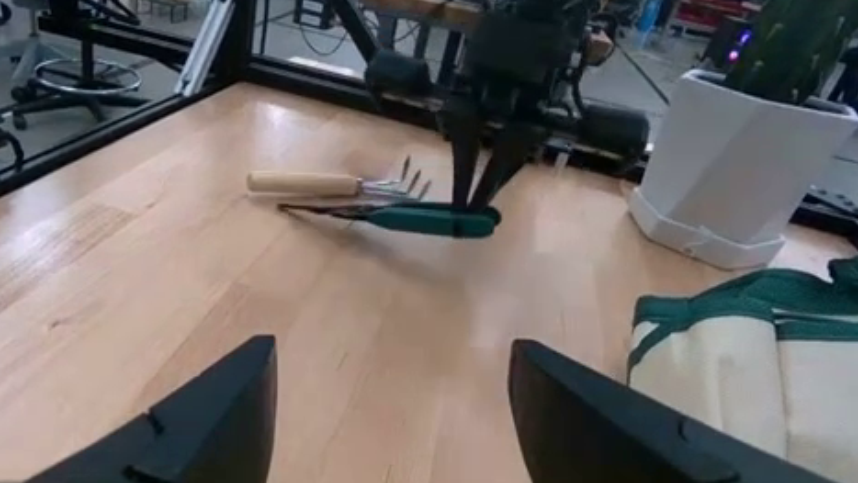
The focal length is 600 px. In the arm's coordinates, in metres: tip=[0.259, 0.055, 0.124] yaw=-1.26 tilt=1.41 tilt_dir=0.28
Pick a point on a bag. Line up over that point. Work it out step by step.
Bag: at (790, 357)
Going straight down, the gripper lands: below the picture
Offset right in the picture ≈ 0.169 m
Offset up in the picture ≈ 0.092 m
Picture right, in the arm's axes = (cos(yaw), sin(yaw)) = (cos(-1.26), sin(-1.26)) = (0.306, -0.952)
Picture up, in the arm's axes = (-sin(yaw), cos(yaw)) = (0.952, 0.306)
Move = offset right × picture right + offset up × picture up = 0.169 × (0.306, -0.952) + 0.092 × (0.952, 0.306) = (0.139, -0.133) m
Goal = tip + move = (0.259, 0.055) + (0.139, -0.133) = (0.398, -0.078) m
Length of the move = √(0.139² + (-0.133)²) = 0.192 m
Lined up already (within 0.02 m)? 0.192 ≥ 0.02, so no
